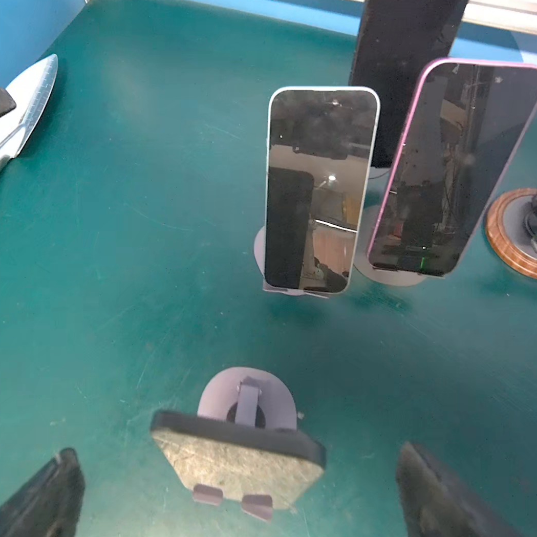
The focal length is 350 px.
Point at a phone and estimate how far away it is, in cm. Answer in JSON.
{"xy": [477, 101], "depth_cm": 21.6}
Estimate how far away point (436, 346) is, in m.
0.30
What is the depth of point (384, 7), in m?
0.25
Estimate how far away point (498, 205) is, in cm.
34.6
